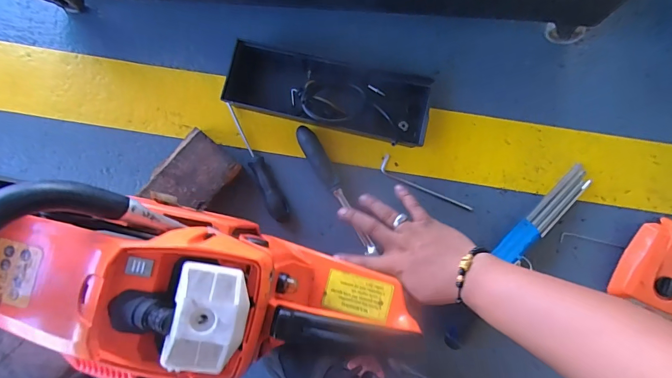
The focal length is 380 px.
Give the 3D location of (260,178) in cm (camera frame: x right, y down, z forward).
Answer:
(-10.5, -1.4, 52.6)

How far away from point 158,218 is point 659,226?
2.035 ft

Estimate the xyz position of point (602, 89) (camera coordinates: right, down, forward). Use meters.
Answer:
(0.402, -0.151, 0.574)

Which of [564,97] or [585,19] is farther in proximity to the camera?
[564,97]

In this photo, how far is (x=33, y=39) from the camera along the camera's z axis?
22.56 inches

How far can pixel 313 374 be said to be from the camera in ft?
1.428

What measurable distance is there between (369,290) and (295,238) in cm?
13.7

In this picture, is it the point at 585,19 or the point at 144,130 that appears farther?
the point at 144,130

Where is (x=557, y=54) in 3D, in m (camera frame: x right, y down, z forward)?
(0.332, -0.202, 0.569)

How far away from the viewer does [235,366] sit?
32.4 centimetres

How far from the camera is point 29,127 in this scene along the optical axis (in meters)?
0.548

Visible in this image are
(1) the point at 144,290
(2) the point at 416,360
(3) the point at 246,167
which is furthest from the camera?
(3) the point at 246,167

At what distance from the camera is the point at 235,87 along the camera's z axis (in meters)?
0.531

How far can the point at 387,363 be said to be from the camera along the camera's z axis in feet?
1.523

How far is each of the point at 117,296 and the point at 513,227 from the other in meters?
0.478

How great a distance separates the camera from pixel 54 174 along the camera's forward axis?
54.4cm

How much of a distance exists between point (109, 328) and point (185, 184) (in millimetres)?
237

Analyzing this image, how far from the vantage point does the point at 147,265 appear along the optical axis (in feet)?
1.017

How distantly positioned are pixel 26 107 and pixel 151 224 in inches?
15.46

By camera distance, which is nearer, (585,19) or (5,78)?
(585,19)

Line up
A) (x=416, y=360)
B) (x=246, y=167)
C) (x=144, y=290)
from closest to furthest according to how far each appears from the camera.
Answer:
(x=144, y=290)
(x=416, y=360)
(x=246, y=167)

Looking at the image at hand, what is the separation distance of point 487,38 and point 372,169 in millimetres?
268

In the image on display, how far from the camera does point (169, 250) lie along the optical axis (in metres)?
0.304
